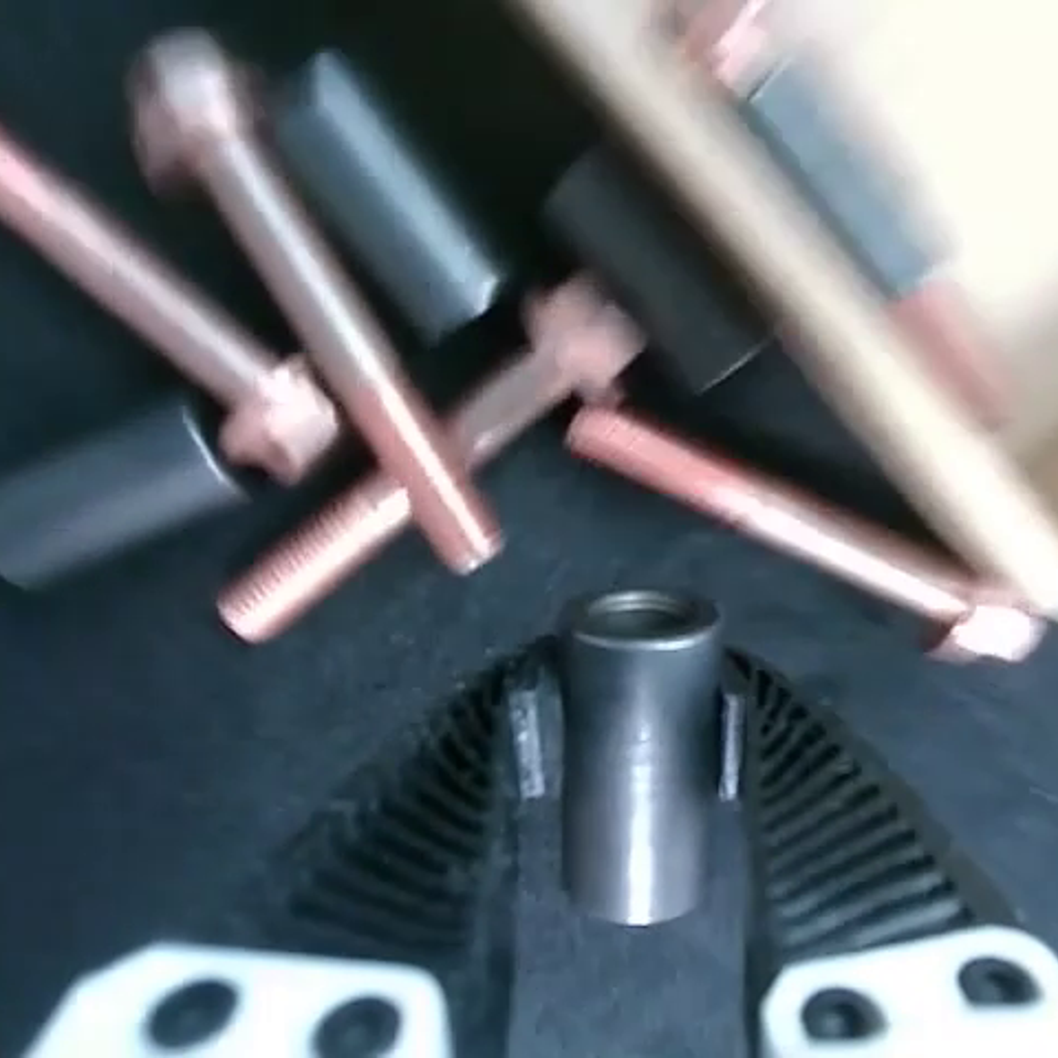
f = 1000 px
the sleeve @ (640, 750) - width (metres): 0.019
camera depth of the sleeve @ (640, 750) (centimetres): 11.9
